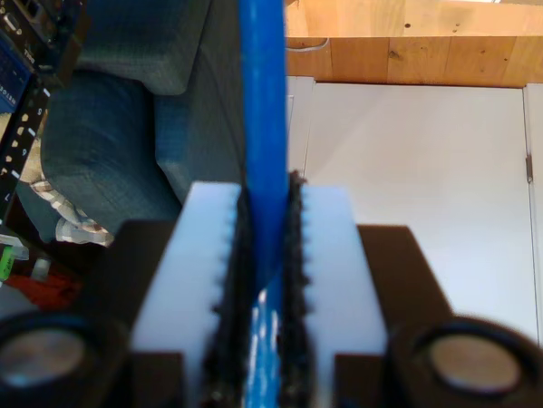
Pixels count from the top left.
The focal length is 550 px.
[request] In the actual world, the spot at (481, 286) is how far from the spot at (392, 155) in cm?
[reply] Somewhere around 53 centimetres.
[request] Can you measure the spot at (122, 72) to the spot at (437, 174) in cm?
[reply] 112 centimetres
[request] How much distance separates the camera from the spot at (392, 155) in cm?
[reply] Its depth is about 191 centimetres.
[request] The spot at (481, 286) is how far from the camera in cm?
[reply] I'd estimate 168 centimetres.
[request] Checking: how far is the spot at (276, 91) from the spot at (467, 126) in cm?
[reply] About 195 centimetres, straight-line.
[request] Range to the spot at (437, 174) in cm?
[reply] The depth is 186 centimetres.
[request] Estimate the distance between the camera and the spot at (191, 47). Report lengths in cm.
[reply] Close to 126 centimetres.
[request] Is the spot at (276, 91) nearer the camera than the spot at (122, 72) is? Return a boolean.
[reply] true
